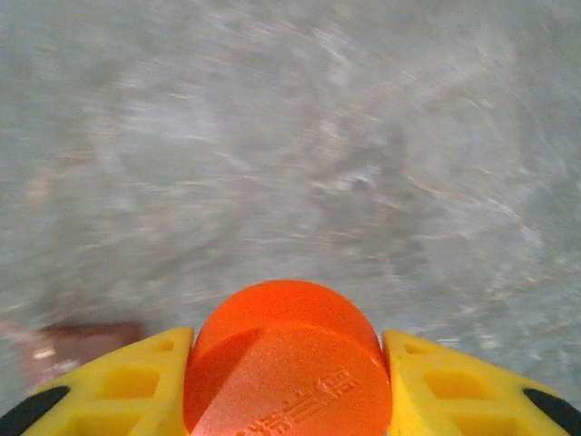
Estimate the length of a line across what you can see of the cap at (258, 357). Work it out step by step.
Actual size ~ 4.2 cm
Endpoints: (189, 357), (384, 357)
Size in the image = 384 - 189 = 195 px
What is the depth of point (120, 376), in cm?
6.7
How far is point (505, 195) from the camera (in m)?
0.172
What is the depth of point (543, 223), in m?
0.170
